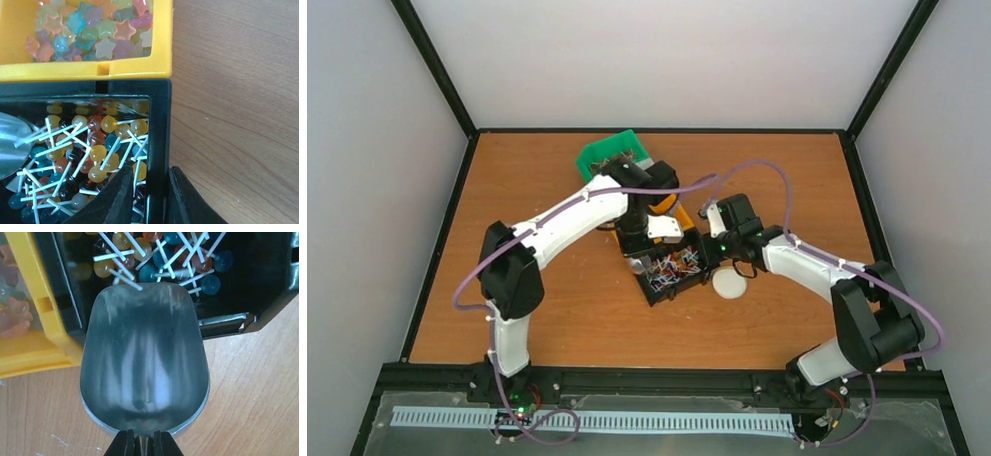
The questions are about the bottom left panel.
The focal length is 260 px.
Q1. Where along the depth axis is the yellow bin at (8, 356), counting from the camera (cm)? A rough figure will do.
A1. 18 cm

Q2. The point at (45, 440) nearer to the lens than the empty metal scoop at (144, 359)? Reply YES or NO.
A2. NO

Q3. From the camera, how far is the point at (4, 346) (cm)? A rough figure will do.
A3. 18 cm

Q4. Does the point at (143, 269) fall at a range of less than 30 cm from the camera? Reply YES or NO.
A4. YES

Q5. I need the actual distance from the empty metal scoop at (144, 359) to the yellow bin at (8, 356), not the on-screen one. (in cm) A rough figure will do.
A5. 11 cm

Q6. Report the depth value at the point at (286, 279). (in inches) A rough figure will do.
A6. 5 in

